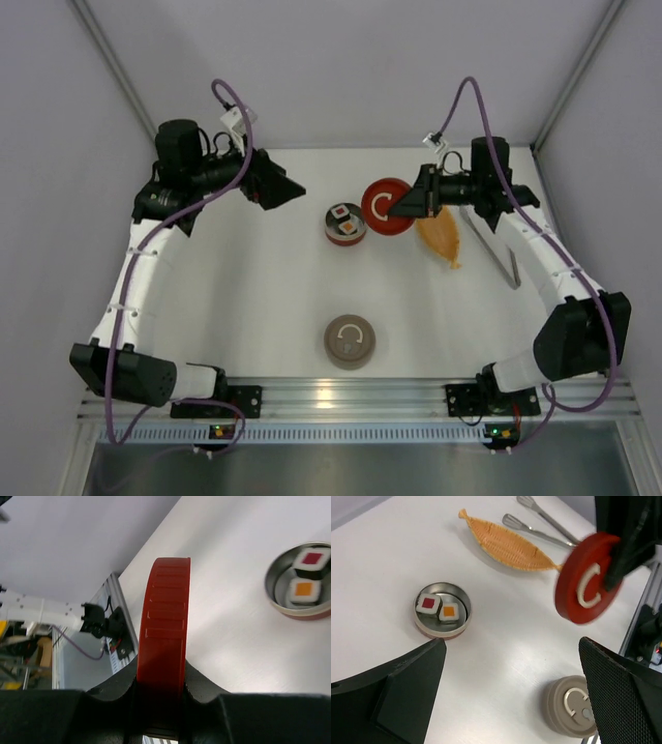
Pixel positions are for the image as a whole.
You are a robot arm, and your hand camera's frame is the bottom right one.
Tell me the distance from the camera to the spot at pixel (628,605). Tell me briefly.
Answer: Roughly 25.9 inches.
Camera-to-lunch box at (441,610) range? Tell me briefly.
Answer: Roughly 18.7 inches from the viewpoint.
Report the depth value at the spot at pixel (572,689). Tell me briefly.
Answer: 17.9 inches or so.
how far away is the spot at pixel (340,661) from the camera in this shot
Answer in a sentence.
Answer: I'd estimate 16.8 inches.
